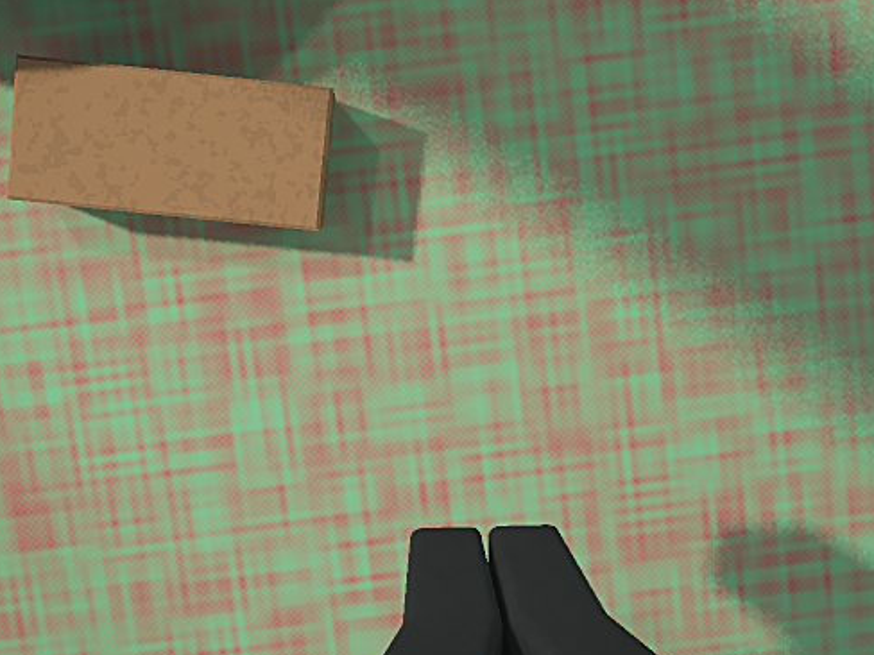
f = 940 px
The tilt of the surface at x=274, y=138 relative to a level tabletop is 0°.
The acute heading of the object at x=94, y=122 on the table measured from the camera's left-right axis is 6°.
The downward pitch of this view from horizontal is 80°.
